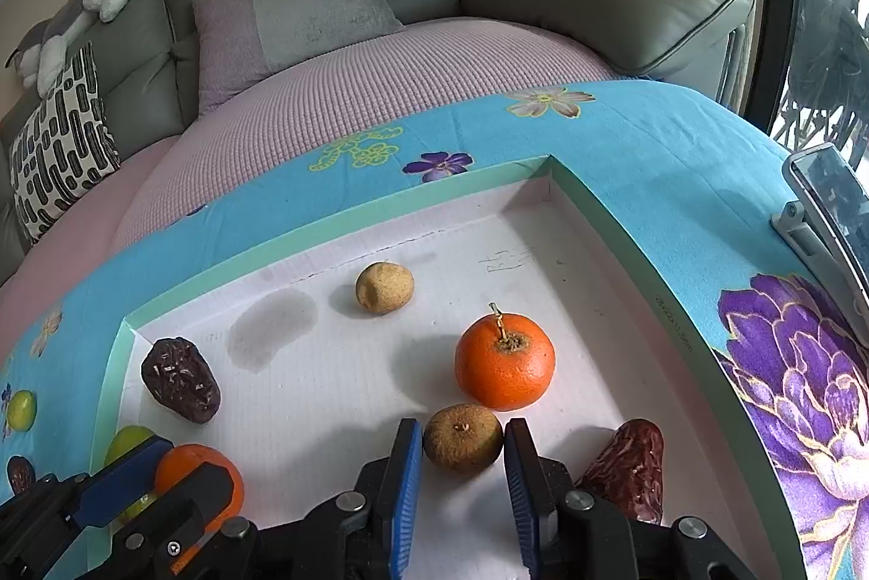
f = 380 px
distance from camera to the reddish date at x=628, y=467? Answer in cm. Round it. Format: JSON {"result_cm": 10}
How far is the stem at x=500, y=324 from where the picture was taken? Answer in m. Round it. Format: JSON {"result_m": 0.13}
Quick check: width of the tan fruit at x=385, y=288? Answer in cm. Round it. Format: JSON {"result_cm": 3}
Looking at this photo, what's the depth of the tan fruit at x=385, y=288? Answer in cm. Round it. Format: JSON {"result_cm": 16}
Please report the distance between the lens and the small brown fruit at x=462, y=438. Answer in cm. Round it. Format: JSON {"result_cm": 12}
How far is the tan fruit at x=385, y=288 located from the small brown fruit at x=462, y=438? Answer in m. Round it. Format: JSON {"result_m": 0.08}
